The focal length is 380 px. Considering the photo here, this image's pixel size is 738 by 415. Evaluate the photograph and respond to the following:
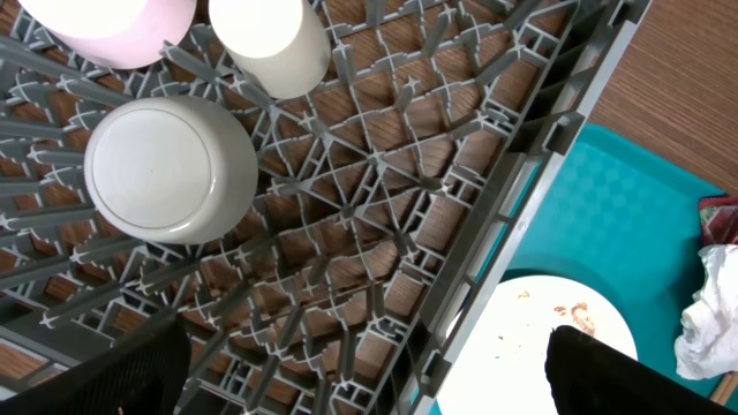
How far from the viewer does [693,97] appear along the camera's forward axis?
345 mm

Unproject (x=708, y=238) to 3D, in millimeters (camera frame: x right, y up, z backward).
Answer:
(316, -28, -346)

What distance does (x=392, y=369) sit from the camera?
0.349m

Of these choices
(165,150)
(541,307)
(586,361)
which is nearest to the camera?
(586,361)

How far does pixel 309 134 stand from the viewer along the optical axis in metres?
0.334

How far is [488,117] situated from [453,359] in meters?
0.206

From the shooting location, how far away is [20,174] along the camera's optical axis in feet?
1.101

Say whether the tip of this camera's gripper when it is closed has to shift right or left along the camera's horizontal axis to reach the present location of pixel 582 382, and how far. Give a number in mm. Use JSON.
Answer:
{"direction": "right", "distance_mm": 47}

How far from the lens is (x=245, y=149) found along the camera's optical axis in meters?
0.284

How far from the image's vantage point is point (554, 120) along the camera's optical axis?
27.0 cm

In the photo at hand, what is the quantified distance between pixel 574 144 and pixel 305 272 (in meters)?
0.277

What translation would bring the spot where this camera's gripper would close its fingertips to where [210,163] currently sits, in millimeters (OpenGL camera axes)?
(-107, 64, -157)

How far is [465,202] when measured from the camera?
1.115ft

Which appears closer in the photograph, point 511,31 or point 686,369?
point 511,31

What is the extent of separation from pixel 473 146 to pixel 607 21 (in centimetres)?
13.2

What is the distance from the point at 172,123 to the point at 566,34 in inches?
12.73

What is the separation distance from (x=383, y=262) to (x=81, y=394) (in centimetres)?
29.5

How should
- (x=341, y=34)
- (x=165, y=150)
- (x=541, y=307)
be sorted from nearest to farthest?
(x=165, y=150) → (x=341, y=34) → (x=541, y=307)

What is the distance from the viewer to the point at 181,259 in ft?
1.084

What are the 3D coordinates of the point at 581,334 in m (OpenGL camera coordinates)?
(0.048, -0.029, -0.085)

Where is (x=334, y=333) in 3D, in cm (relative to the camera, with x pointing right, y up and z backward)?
(-3.3, -11.9, -35.7)

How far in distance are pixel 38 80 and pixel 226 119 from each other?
0.203m

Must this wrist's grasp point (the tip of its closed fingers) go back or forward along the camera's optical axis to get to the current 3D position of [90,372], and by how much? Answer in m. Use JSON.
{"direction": "back", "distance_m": 0.030}

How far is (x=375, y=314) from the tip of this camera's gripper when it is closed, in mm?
220

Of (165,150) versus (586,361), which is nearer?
(586,361)

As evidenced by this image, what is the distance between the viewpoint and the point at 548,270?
354 millimetres
